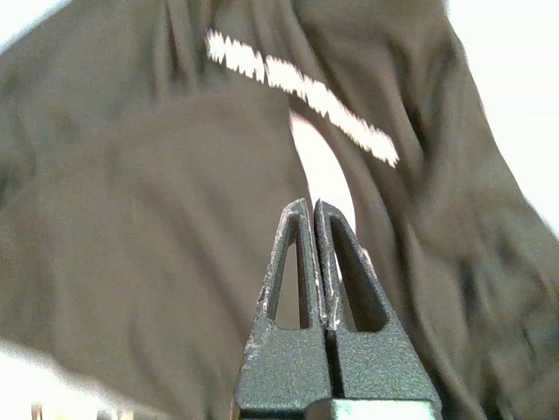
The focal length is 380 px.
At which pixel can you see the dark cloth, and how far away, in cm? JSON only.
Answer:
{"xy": [109, 233], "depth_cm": 20.7}

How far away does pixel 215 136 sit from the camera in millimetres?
211

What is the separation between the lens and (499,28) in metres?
0.218

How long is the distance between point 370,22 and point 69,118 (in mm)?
184

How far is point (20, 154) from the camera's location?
8.12 inches

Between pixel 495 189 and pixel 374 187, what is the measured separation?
7.5cm

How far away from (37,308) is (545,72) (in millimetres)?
328

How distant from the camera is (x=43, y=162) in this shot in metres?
0.205

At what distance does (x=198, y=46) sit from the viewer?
21.7 centimetres

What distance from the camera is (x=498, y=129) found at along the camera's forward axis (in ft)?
0.742

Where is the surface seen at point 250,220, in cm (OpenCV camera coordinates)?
(-1.6, 0.6, 21.5)

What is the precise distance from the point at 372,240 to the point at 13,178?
0.206 m

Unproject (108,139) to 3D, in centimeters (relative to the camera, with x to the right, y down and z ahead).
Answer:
(-9.4, -3.9, 20.6)

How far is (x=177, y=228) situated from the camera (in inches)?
8.26

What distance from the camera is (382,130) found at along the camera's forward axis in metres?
0.229
